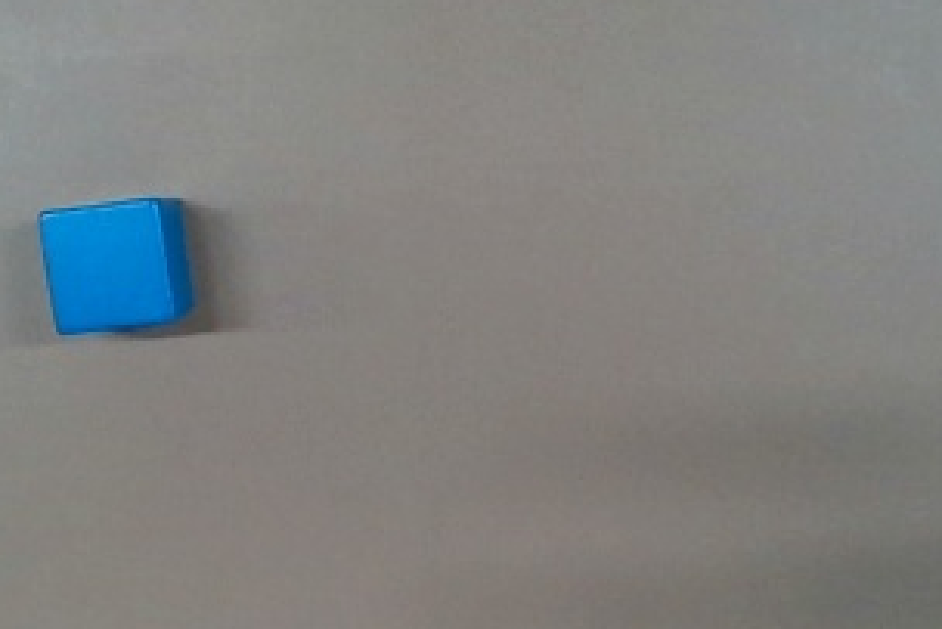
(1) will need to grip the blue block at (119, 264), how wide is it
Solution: Around 5.5 cm, I'd say.
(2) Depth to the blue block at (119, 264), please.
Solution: Close to 47.6 cm.
